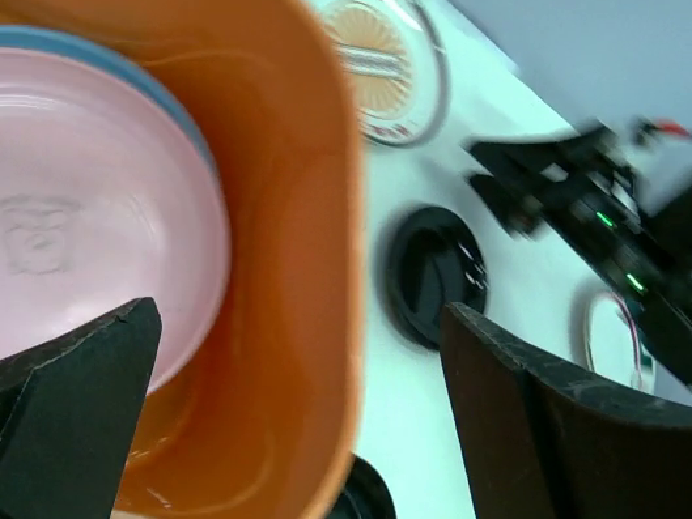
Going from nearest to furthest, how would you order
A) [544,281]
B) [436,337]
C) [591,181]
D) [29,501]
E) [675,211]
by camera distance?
[29,501]
[675,211]
[591,181]
[436,337]
[544,281]

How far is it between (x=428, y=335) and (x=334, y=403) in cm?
27.4

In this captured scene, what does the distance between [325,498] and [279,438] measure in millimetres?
44

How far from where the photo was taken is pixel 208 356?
0.33m

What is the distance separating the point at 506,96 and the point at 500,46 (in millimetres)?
79

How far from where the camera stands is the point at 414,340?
500 millimetres

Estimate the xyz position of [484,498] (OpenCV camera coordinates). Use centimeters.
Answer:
(3.0, 5.2, 11.2)

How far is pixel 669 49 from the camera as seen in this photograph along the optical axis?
68.4cm

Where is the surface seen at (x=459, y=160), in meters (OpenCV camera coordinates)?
(0.131, -0.115, 0.603)

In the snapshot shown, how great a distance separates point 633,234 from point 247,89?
0.34m

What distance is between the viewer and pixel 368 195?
499mm

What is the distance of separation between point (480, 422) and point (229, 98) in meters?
0.25

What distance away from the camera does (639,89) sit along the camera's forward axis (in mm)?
759

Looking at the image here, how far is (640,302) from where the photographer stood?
1.449 feet

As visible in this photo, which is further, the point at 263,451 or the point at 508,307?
the point at 508,307

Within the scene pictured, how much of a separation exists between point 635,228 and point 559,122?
0.38 m

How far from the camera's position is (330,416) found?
0.787 feet

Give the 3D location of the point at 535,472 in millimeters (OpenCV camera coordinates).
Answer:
(31, 35, 86)

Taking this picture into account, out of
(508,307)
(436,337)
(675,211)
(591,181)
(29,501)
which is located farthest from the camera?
(508,307)

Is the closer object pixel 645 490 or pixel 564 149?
pixel 645 490

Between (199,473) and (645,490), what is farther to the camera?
(199,473)

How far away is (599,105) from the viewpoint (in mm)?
804

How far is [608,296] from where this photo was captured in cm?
78.3
